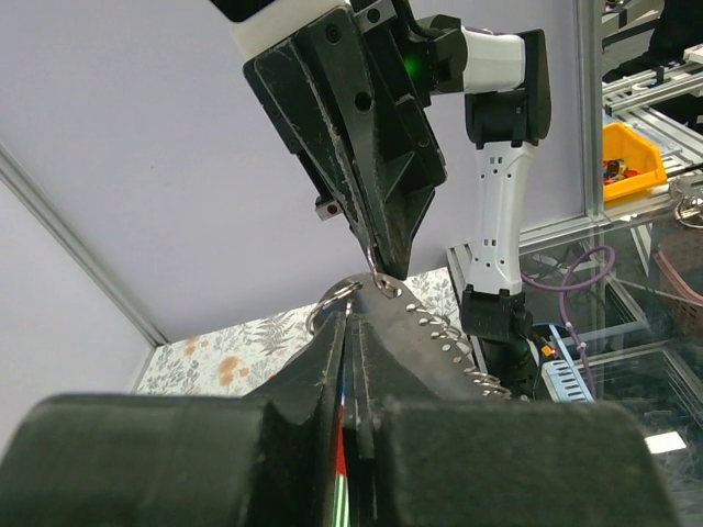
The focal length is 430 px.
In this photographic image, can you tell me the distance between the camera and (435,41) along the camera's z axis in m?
0.301

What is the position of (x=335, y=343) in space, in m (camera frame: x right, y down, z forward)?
(-0.005, 0.019, 0.110)

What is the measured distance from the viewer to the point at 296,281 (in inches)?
37.99

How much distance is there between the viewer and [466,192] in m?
0.845

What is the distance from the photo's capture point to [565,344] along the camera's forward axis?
0.642 m

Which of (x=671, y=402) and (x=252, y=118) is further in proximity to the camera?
(x=252, y=118)

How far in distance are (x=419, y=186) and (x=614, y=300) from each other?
59.1cm

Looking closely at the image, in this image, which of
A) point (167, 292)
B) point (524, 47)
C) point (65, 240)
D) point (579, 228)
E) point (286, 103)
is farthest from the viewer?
point (167, 292)

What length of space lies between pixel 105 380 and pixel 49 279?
235mm

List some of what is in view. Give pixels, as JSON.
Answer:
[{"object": "chain", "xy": [453, 337]}]

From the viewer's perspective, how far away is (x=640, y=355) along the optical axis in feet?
1.920

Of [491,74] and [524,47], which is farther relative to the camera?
[524,47]

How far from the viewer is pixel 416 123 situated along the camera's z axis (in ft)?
0.719

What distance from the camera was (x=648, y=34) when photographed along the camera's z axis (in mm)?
1483

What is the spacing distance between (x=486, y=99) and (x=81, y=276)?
871 millimetres

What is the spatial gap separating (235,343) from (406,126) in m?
0.799

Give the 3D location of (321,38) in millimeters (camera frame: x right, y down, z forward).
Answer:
(-15, -102, 189)

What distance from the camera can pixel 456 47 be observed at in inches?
12.51
